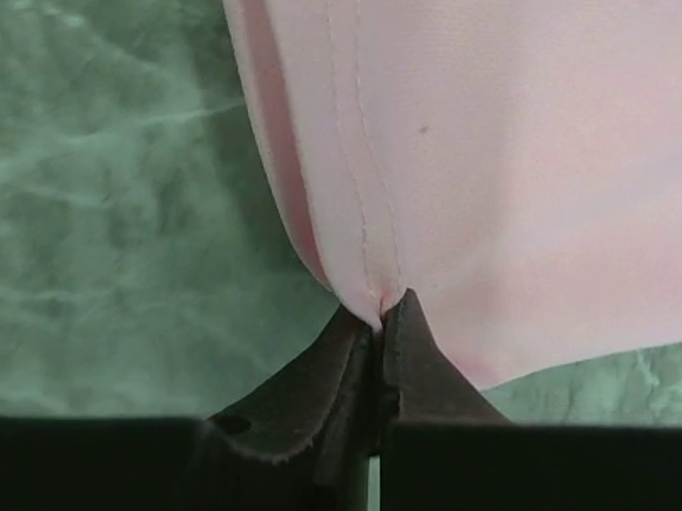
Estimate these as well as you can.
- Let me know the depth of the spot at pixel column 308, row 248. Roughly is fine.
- About 16 centimetres from the camera.
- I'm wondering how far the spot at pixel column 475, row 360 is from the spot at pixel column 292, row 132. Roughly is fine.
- Looks like 9 centimetres.
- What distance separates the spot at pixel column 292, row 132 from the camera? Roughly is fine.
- That's 15 centimetres.
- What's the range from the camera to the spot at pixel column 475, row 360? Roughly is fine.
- 19 centimetres, roughly.
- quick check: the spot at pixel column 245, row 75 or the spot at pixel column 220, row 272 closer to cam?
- The spot at pixel column 245, row 75, by the look of it.
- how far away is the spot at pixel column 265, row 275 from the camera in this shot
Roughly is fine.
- Its depth is about 16 centimetres.
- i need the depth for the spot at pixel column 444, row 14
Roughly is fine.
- The camera is 14 centimetres from the spot at pixel column 444, row 14.
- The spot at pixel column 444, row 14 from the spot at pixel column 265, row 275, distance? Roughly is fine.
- Approximately 7 centimetres.
